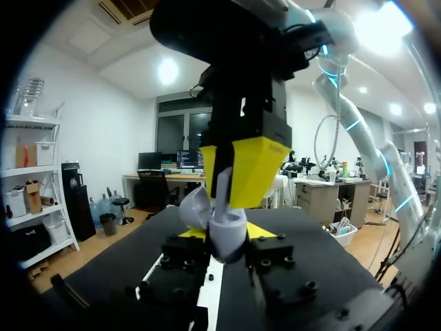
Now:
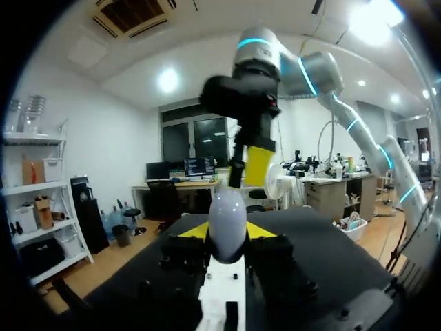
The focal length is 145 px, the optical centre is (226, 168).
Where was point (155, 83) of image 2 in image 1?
[154, 73]
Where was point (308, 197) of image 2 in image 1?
[299, 198]
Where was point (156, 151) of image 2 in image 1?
[150, 141]
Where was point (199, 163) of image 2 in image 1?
[192, 155]
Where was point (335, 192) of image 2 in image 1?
[327, 195]
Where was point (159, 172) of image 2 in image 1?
[151, 162]
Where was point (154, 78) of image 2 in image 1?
[153, 68]
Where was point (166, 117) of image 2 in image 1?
[162, 108]
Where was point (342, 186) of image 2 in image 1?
[335, 190]
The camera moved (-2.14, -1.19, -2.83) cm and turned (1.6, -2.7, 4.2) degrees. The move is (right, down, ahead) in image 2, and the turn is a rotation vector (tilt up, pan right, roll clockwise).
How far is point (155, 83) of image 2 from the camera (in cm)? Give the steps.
In image 1: (154, 73)
Lens distortion: too large to triangulate
Estimated depth ≈ 198.8 cm
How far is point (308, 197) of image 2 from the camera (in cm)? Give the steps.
In image 1: (299, 198)
Lens distortion: too large to triangulate
Estimated depth ≈ 160.9 cm
